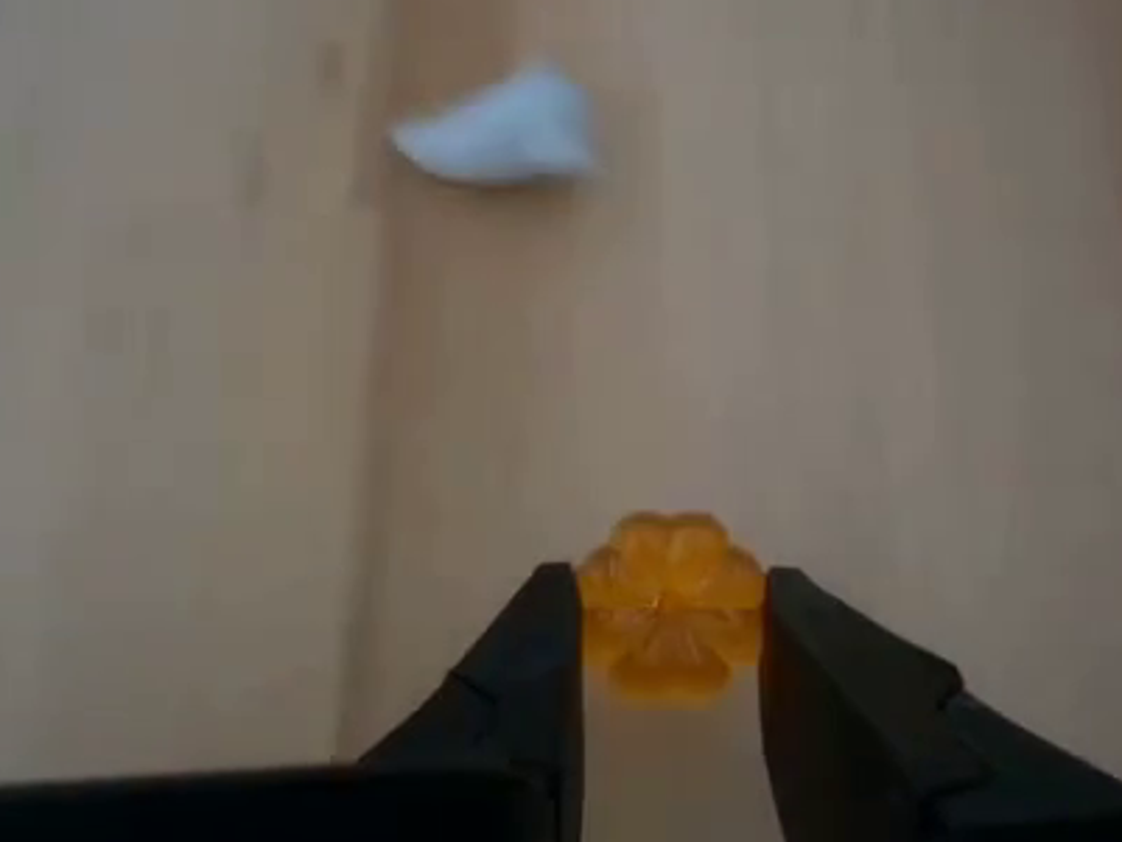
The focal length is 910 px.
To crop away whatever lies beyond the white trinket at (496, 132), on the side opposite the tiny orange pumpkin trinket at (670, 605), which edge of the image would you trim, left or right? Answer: left
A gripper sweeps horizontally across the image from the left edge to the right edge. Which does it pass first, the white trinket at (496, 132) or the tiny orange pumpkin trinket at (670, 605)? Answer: the white trinket
